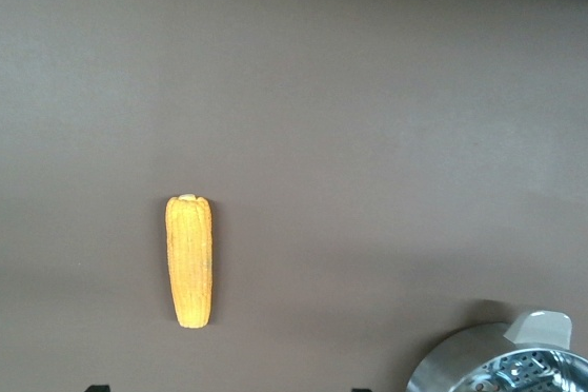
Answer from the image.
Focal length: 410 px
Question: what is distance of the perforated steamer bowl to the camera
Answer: 0.542 m

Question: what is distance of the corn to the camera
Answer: 0.442 m

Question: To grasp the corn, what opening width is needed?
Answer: 0.048 m

